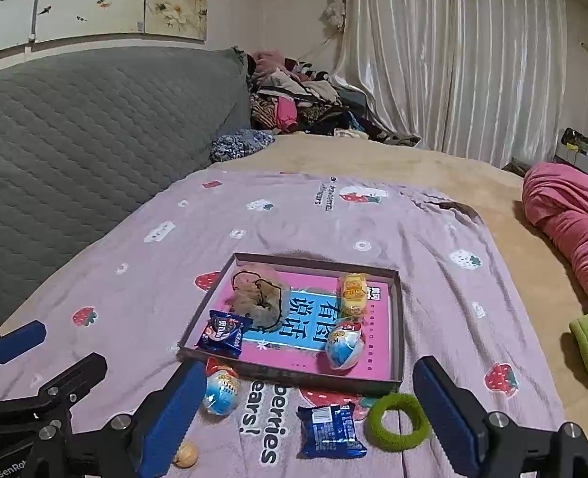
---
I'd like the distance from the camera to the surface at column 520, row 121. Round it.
about 79 in
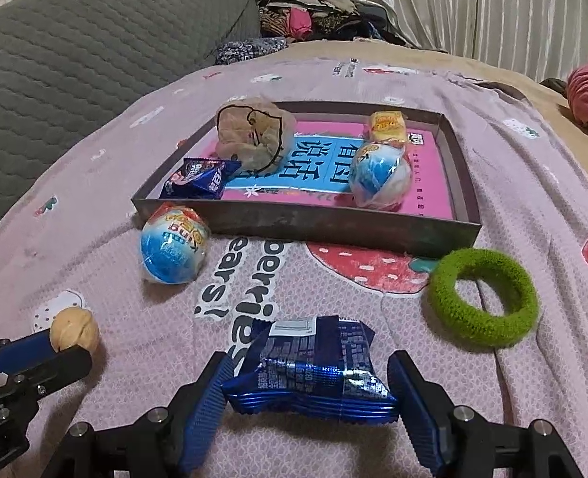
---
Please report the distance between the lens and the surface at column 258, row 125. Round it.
about 12 in
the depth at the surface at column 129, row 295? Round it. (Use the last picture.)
about 8 in
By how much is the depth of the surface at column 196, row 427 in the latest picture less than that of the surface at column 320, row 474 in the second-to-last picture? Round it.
6 in
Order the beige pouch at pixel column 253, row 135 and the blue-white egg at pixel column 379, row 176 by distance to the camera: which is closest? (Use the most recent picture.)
the blue-white egg
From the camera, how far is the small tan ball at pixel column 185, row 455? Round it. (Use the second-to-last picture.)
about 9 in
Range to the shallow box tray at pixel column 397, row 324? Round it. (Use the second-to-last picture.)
about 16 in
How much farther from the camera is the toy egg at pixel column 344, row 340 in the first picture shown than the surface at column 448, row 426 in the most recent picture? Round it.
11 in
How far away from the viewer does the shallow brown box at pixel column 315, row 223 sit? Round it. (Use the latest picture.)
about 8 in
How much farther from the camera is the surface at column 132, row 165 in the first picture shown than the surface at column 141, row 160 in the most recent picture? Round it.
19 in
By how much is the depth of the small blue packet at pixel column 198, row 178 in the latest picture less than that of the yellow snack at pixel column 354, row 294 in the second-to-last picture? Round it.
7 in
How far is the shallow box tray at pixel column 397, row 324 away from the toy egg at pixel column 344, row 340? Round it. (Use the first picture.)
about 5 in
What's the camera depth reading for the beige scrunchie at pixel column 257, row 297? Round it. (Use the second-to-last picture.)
about 18 in
